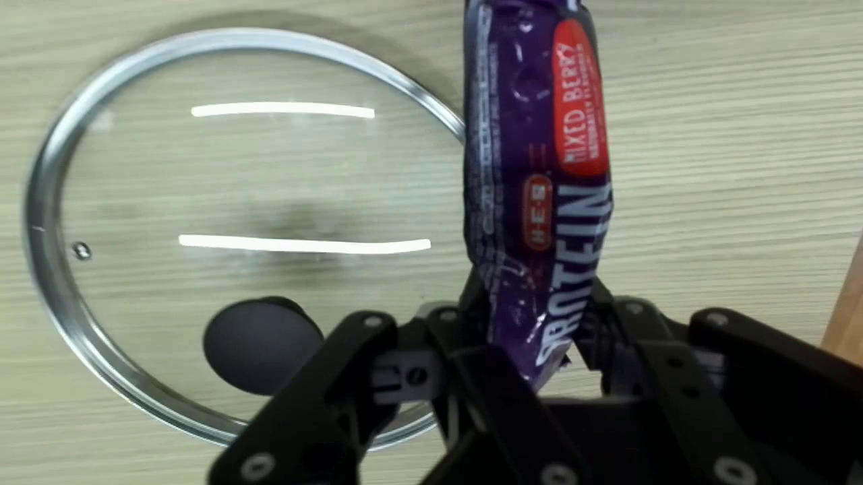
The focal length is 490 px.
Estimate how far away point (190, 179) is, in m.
0.271
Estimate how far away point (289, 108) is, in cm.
25.4
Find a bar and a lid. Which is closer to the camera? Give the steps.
Bar: pixel (532, 155), depth ≈ 11.8 cm
Lid: pixel (255, 175), depth ≈ 27.1 cm
Comparison: 11.8 < 27.1
Closer to the camera: bar
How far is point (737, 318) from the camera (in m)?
0.124
